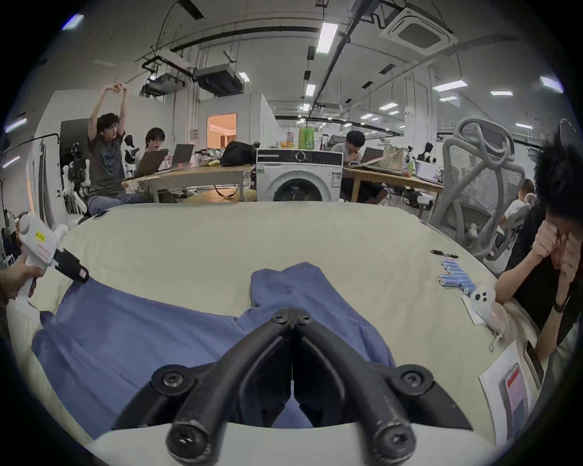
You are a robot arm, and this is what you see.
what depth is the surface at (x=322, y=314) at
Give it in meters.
Close to 0.234 m.

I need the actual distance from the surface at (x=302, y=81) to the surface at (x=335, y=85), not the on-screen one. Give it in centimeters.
Best guess: 146.1 cm.

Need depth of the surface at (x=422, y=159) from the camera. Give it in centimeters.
The camera is 284.6 cm from the surface at (x=422, y=159).

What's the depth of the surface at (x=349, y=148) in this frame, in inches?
71.4 in or so.

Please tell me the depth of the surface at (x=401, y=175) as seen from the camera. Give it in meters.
It's 1.114 m away.

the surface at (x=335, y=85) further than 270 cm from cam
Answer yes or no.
Yes.

